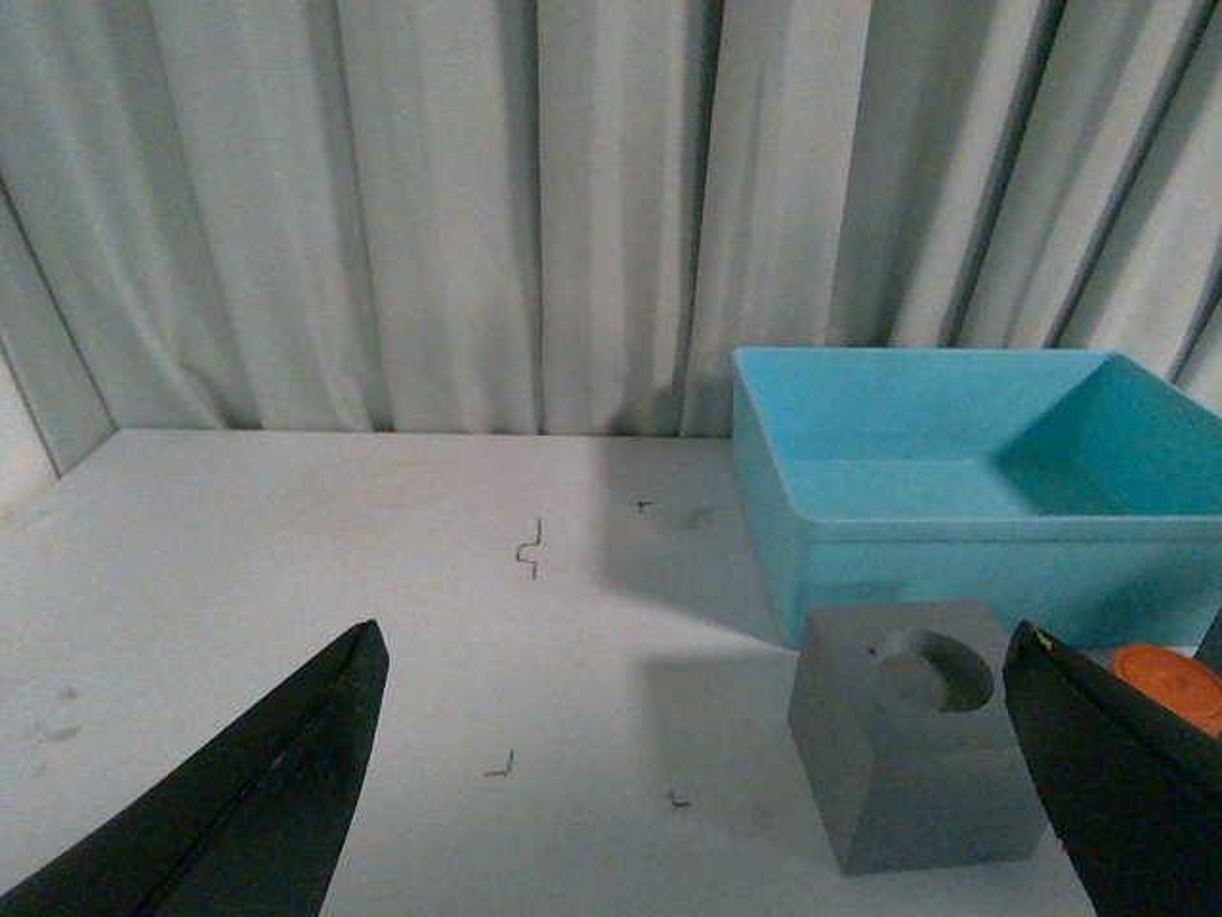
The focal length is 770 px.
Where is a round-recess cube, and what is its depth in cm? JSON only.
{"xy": [927, 755], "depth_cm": 29.9}
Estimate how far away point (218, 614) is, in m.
0.485
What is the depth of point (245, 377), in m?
0.651
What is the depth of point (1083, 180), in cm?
54.8
